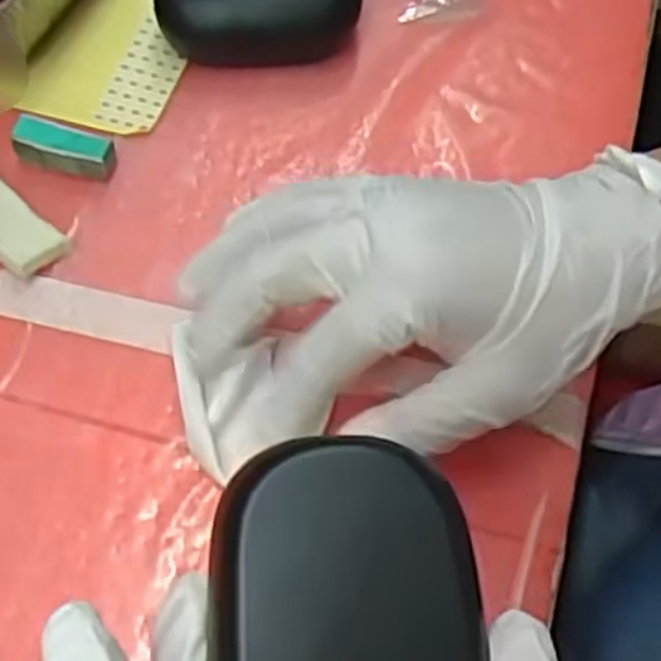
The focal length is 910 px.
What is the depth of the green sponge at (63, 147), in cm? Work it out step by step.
Endpoints: (11, 134), (115, 163)
Physical size ~ 4.4 cm
Size in the image = sqrt((115 - 11)**2 + (163 - 134)**2) = 108 px
Distance from the camera = focal length * physical size / size in the image = 910 * 4.4 / 108 = 37.1 cm
